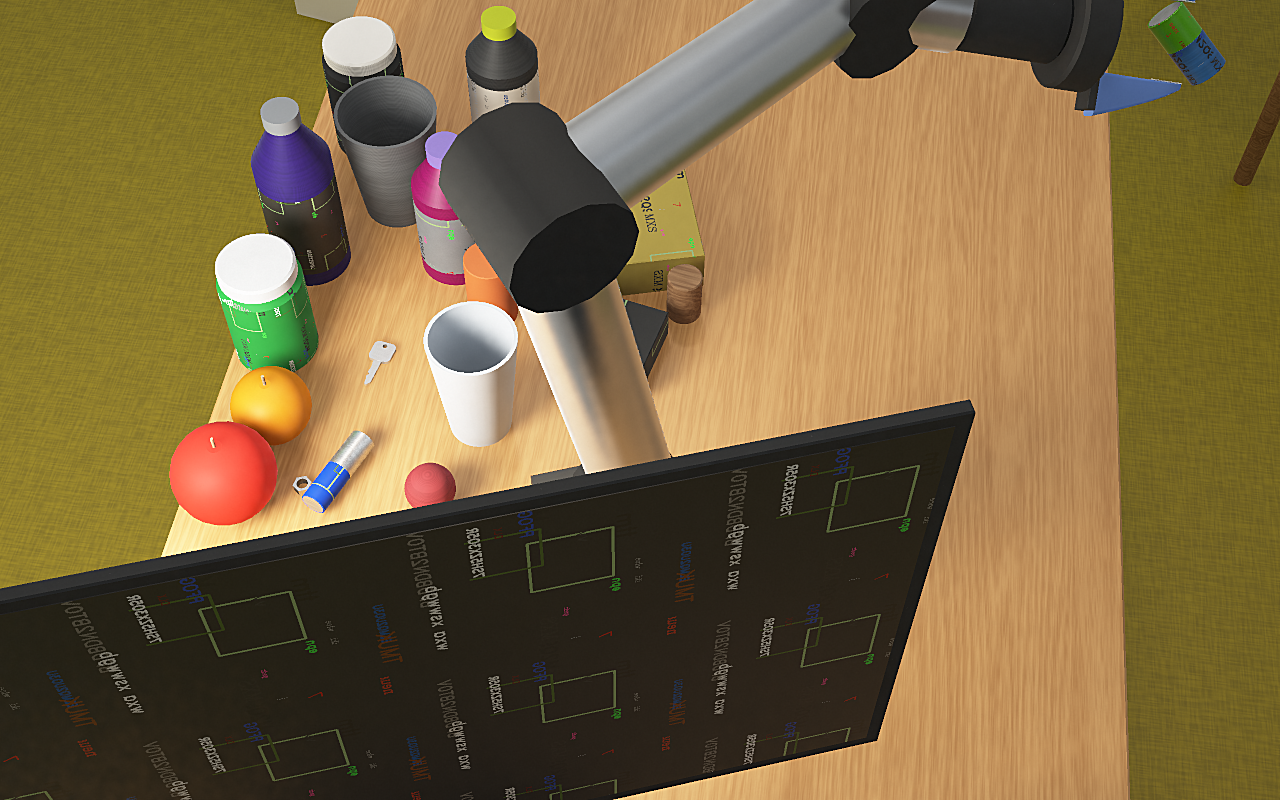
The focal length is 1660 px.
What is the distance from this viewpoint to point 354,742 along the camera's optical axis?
0.911m

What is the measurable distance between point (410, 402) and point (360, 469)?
74 mm

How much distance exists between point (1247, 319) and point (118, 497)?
1.600 meters

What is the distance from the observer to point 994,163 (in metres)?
1.522

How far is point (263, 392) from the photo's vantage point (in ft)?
4.251

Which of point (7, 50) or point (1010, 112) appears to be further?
point (7, 50)

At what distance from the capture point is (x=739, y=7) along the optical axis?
5.385 ft

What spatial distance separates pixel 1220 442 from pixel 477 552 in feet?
5.683

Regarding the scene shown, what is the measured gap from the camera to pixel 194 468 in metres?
1.241

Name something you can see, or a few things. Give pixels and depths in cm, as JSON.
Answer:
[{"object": "key", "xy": [379, 358], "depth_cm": 138.4}]

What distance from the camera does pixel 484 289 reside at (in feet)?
4.461

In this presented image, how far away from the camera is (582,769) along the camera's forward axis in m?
1.014

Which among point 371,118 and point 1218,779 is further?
point 1218,779

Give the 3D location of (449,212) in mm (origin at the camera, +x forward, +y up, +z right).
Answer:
(1358, 153, -155)

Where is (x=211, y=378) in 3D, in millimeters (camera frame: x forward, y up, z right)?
(2327, 30, -599)

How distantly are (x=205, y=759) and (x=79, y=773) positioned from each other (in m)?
0.064

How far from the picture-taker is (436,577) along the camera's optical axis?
790 mm
